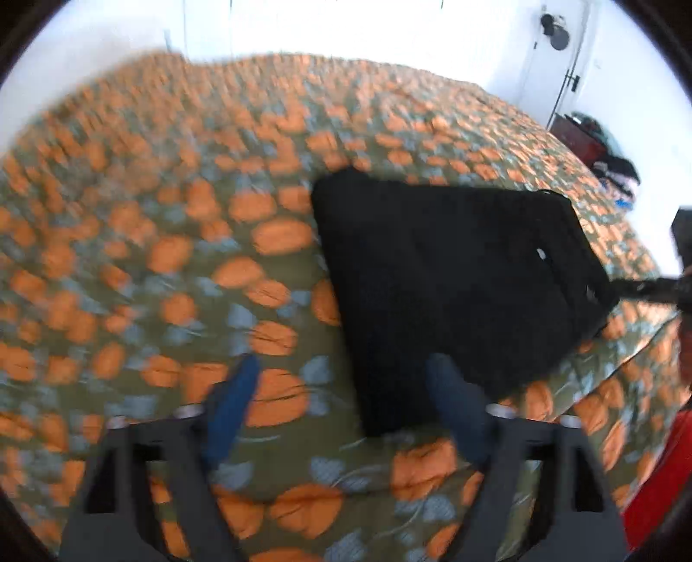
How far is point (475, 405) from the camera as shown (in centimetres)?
7.0

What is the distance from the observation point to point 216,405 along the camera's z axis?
2.96 inches

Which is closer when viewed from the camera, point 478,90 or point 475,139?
point 475,139

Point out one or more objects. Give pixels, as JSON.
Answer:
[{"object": "pants", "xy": [453, 277]}, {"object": "bedspread", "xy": [173, 259]}, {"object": "small pale button", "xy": [541, 254]}]

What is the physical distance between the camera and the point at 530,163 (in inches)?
15.11

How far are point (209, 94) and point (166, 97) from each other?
7.37 inches

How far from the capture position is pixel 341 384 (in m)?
0.138

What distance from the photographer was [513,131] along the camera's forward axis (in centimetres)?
50.6

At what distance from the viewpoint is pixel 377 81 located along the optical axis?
622mm

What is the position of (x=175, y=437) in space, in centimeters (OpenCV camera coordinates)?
(-4.9, 4.5, 5.8)

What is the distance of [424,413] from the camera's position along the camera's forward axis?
4.86 inches

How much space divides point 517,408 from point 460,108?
69.6cm

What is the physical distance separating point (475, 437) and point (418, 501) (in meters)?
0.081

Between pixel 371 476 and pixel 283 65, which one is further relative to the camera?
pixel 283 65

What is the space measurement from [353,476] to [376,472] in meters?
0.012

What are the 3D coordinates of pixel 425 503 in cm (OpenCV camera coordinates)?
(4.4, 11.5, 10.1)

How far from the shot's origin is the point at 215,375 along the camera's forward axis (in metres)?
0.132
